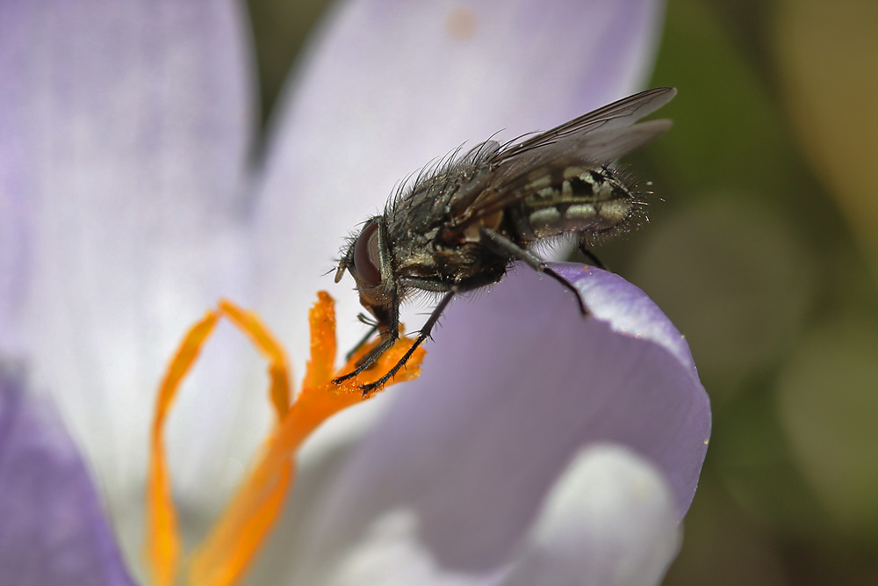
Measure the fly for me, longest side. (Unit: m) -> 0.011
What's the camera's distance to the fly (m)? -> 0.041
